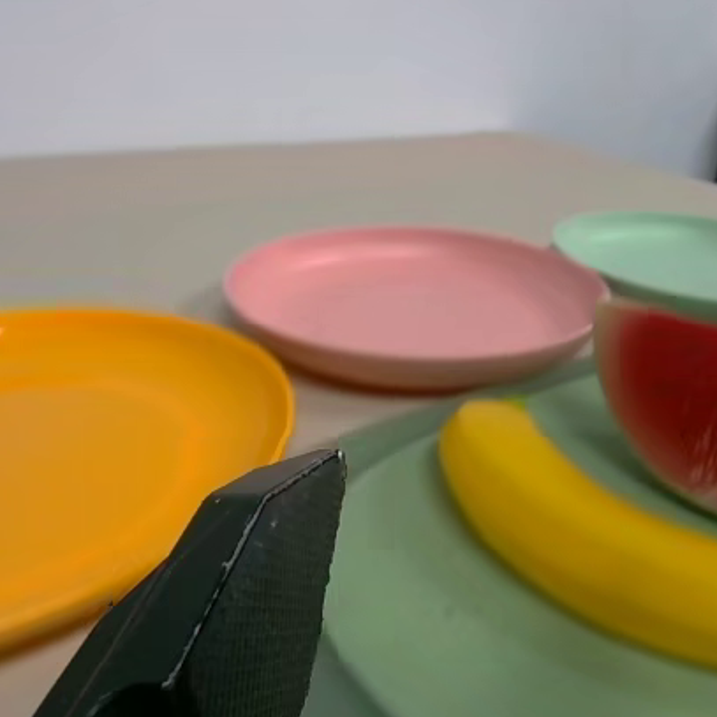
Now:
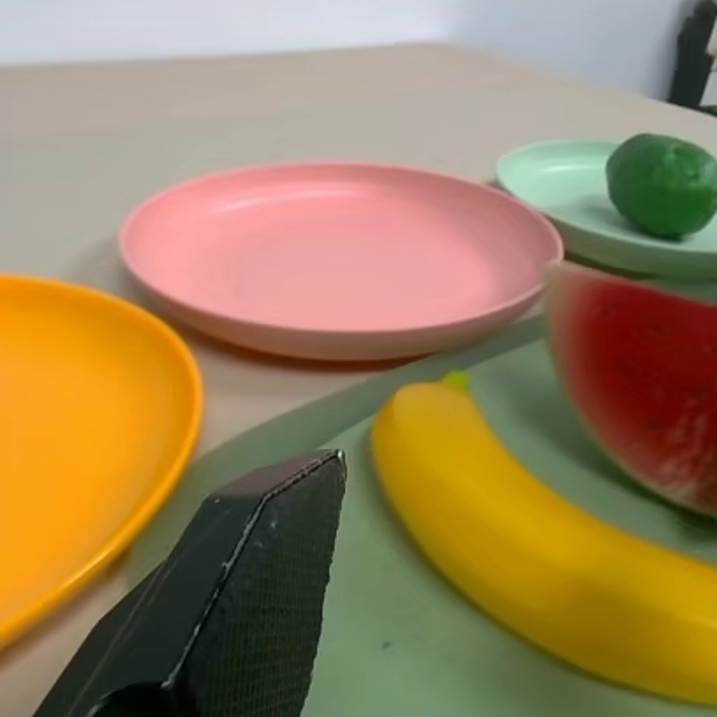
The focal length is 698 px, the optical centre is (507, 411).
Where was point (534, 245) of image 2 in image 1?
[585, 297]
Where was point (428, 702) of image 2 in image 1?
[485, 657]
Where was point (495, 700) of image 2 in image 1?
[544, 659]
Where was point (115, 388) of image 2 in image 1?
[217, 403]
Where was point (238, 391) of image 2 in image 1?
[321, 411]
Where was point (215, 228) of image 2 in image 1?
[301, 279]
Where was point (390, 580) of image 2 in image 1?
[453, 562]
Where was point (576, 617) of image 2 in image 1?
[617, 586]
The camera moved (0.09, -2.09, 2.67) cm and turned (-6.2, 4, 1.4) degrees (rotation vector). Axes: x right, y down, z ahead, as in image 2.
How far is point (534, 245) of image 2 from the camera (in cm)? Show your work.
In image 1: (585, 297)
Lens distortion: small
Without the rotation = (585, 297) rotated by (6.2, -4, -1.4) degrees = (533, 217)
Shift in y = 217 - 245 = -28 px
Pixels from centre = 217 - 411 = -194 px
Depth = (focal length * move down - pixels from centre * move ahead) / shift = (698 * (-2.09) - (-194) * 2.67) / (-28) = (-1458.82 - (-517.98)) / (-28) = -940.84 / (-28) = 33.6 cm
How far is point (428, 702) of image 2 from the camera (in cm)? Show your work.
In image 1: (485, 657)
Lens distortion: small
Without the rotation = (485, 657) rotated by (6.2, -4, -1.4) degrees = (442, 577)
Shift in y = 577 - 702 = -125 px
Pixels from centre = 577 - 411 = 166 px
Depth = (focal length * move down - pixels from centre * move ahead) / shift = (698 * (-2.09) - 166 * 2.67) / (-125) = (-1458.82 - 443.22) / (-125) = -1902.04 / (-125) = 15.2 cm
